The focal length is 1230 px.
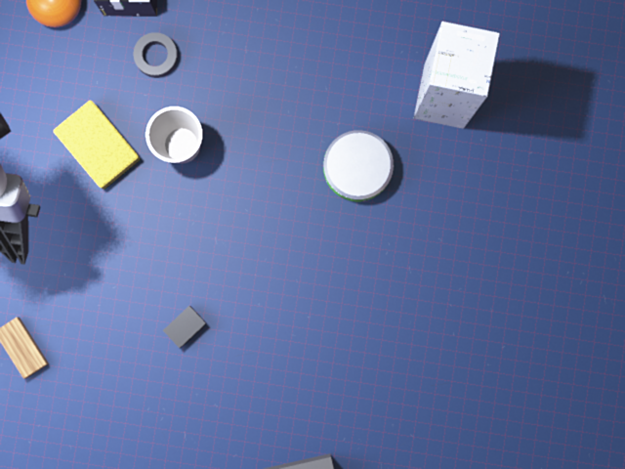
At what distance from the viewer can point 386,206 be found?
1533mm

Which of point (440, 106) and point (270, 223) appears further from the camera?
point (270, 223)

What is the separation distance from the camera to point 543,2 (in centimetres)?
155.3

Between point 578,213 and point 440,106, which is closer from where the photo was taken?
point 440,106

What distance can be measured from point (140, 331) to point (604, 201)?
598 mm

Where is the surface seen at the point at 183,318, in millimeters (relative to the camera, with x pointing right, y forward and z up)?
(-158, 1505, -102)

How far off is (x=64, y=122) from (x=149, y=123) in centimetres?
12.6

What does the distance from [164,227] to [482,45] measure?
0.462 metres

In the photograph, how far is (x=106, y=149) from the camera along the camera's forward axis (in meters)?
1.512

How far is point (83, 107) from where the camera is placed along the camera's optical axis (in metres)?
1.516

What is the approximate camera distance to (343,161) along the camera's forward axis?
1502 mm

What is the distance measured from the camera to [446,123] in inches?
60.21

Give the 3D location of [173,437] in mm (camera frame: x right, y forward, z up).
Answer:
(-170, 1512, -248)

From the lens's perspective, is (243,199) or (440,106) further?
(243,199)

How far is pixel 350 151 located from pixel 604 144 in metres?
0.321

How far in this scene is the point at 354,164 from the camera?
59.14 inches

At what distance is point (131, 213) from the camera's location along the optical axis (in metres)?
1.533
